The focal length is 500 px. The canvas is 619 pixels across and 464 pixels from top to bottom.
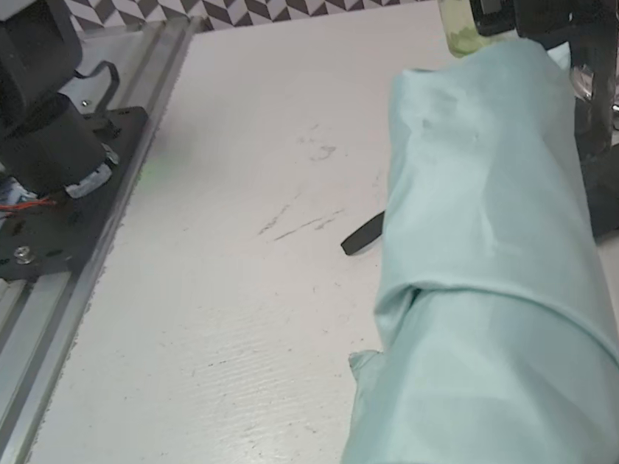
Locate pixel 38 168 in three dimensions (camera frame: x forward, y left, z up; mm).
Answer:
(464, 191, 46)

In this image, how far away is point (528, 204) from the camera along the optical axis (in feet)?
0.341

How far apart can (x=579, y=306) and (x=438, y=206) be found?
3.9 centimetres

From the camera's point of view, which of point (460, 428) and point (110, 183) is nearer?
point (460, 428)

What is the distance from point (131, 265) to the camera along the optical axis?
17.17 inches

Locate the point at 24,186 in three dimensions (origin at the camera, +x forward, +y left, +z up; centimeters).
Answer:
(48.2, 20.7, 3.4)

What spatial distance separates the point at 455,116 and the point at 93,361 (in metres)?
0.321

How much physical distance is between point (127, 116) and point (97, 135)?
40 mm

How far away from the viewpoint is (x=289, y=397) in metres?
0.319

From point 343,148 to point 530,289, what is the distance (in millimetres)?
405

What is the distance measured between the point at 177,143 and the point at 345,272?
0.813 feet

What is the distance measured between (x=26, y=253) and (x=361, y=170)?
0.254 meters

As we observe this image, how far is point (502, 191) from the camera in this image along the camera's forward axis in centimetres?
10.7

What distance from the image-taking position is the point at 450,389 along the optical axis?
83mm

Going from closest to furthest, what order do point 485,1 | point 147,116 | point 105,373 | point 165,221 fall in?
point 485,1 < point 105,373 < point 165,221 < point 147,116

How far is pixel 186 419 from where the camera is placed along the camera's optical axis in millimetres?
330

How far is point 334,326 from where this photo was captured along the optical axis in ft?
1.130

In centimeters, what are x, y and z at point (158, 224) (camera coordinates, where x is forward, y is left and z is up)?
(46.3, 11.2, 0.6)

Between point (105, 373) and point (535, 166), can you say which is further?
point (105, 373)

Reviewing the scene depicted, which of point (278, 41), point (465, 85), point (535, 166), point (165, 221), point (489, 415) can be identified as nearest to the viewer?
point (489, 415)

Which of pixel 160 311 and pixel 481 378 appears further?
pixel 160 311

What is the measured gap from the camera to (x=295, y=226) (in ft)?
1.394

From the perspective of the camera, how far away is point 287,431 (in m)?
0.303
